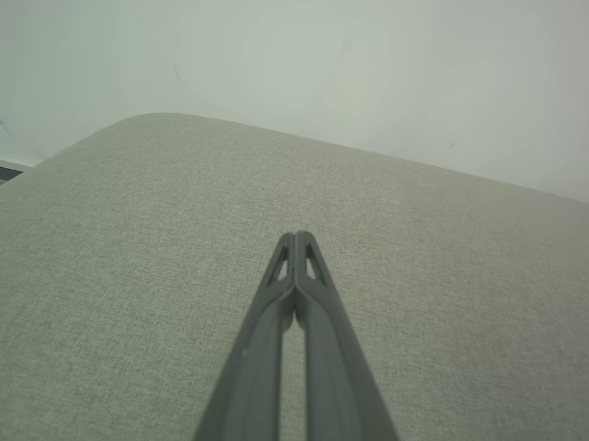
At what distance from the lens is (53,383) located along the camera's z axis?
15.8 centimetres

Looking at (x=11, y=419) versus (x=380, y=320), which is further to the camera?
(x=380, y=320)

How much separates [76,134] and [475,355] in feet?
2.84

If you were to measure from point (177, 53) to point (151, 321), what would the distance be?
22.40 inches

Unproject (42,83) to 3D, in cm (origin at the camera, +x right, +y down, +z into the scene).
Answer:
(-56.5, -30.8, 63.1)

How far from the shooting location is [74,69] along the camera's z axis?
60.7 centimetres

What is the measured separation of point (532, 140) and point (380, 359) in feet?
2.12

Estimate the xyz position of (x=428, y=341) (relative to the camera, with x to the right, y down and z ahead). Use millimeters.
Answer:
(93, 84, 208)

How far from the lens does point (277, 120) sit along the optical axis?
2.069 feet

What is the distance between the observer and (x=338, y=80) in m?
0.57

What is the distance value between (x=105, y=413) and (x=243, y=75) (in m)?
0.58

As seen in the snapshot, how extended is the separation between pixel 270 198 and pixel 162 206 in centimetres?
10.2

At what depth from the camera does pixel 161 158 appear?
1.127 feet

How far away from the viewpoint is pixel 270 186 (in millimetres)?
319

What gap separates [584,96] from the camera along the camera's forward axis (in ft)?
1.78

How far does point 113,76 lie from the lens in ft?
2.00

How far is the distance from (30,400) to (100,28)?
674 millimetres

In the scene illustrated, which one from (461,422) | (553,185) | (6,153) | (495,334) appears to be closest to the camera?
(461,422)

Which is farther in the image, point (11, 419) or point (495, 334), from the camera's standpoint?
point (495, 334)

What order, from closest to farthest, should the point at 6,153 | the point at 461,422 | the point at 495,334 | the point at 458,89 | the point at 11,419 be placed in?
the point at 11,419, the point at 461,422, the point at 495,334, the point at 458,89, the point at 6,153

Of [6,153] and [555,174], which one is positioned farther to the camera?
[6,153]

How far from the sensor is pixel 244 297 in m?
0.21

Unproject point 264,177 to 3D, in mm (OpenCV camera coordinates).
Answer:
(-33, -48, 333)
